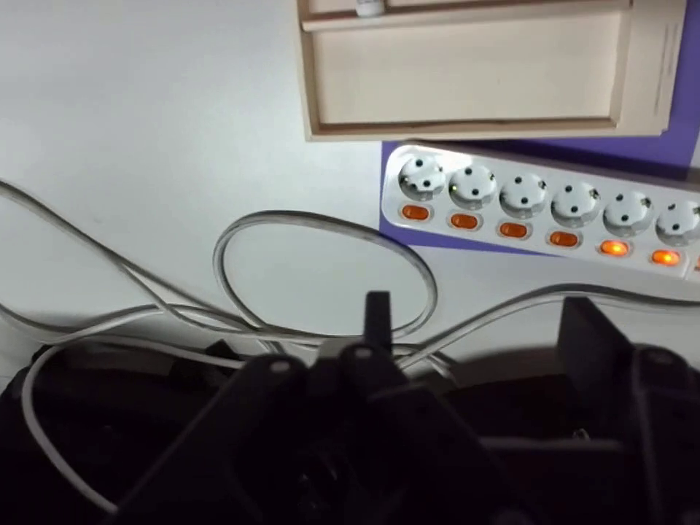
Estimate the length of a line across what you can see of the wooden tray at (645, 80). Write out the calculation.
Actual size: about 28.6 cm
Edge pixels: (303, 70), (676, 70)
Size in pixels = 676 - 303 = 373 px
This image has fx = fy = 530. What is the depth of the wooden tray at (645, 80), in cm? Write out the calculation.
Distance from the camera = focal length * actual size / size in pixels = 530 * 28.6 / 373 = 40.6 cm
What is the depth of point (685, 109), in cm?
42.2
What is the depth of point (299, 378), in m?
0.114
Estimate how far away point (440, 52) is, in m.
0.424
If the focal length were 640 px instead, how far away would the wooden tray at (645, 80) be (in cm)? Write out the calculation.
Distance from the camera = focal length * actual size / size in pixels = 640 * 28.6 / 373 = 49.1 cm
